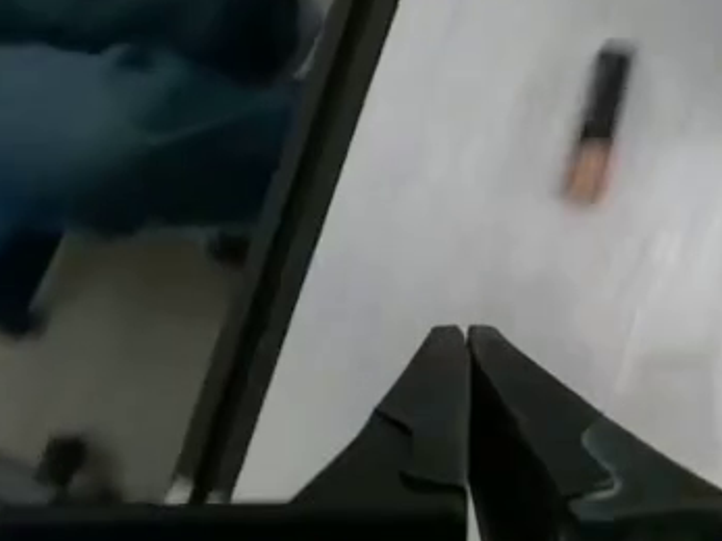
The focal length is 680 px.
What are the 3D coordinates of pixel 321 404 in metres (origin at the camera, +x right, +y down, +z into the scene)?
(-0.011, 0.039, 0.201)

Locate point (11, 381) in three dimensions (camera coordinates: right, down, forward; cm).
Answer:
(-41.2, 13.1, 84.2)

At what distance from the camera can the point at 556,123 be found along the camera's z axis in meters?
0.191

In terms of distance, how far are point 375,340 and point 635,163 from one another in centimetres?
8.9

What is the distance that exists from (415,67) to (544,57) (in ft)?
0.125

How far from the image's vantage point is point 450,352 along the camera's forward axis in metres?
0.092

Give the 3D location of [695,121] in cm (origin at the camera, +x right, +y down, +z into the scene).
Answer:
(9.3, -4.1, 18.2)

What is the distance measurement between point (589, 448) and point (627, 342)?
12.7 cm

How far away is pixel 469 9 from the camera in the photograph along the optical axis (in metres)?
0.200

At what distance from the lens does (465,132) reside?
0.197 m

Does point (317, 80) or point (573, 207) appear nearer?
point (573, 207)

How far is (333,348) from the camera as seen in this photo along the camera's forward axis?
0.202m

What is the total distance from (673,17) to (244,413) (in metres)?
0.169

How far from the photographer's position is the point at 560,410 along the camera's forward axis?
7.5cm

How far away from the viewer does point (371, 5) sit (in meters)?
0.206

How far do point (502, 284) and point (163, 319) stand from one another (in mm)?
663

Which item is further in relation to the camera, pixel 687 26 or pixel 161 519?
pixel 687 26

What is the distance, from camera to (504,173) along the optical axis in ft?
0.635

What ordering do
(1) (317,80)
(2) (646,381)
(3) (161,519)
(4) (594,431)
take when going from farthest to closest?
(1) (317,80) → (2) (646,381) → (4) (594,431) → (3) (161,519)

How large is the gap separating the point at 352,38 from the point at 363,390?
10.5 cm

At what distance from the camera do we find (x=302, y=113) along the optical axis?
0.685ft

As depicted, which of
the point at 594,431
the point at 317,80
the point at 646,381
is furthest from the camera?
the point at 317,80
